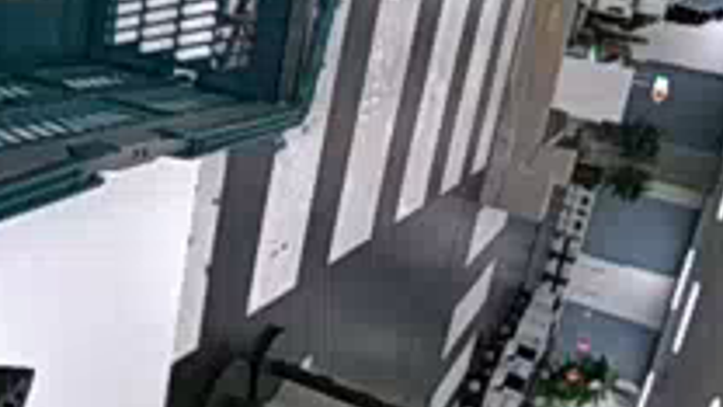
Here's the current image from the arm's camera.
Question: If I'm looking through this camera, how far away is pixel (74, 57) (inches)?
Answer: 18 in

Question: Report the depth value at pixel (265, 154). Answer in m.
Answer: 2.50 m

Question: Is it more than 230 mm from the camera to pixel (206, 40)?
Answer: yes

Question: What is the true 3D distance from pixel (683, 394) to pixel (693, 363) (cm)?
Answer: 44 cm

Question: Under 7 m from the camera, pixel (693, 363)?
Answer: no

